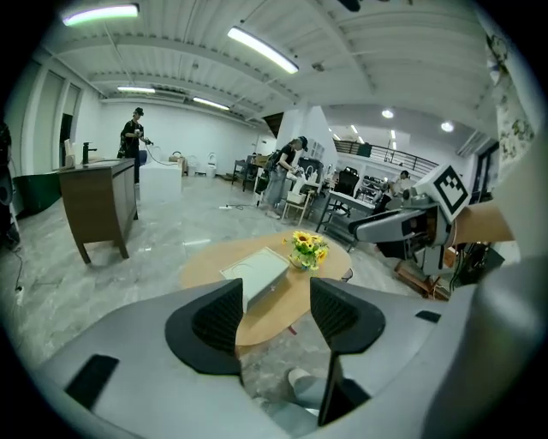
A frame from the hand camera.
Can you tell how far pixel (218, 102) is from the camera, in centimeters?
around 333.4 centimeters
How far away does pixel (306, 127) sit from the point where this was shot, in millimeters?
around 2793 millimeters
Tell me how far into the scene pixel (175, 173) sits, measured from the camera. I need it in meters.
around 1.797 meters
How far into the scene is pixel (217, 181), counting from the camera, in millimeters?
around 4370 millimeters
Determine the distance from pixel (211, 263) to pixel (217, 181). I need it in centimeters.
around 457.1 centimeters
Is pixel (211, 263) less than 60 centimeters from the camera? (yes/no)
yes
